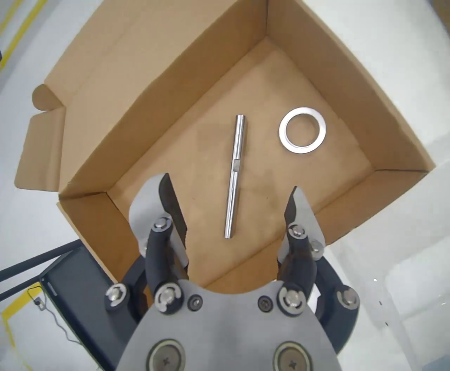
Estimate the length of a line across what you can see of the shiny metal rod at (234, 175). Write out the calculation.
Actual span ~ 15.3 cm
Edge pixels: (228, 238), (241, 114)
Apparent span = sqrt((241 - 228)**2 + (238 - 114)**2) = 125 px
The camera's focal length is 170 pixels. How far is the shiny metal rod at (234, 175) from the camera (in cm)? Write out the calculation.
Distance from the camera = focal length * actual span / apparent span = 170 * 15.3 / 125 = 20.8 cm
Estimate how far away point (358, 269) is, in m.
0.203
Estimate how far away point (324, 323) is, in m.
0.062
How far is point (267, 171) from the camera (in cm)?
21.2
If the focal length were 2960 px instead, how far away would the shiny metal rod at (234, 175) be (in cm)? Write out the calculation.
Distance from the camera = focal length * actual span / apparent span = 2960 * 15.3 / 125 = 362.3 cm
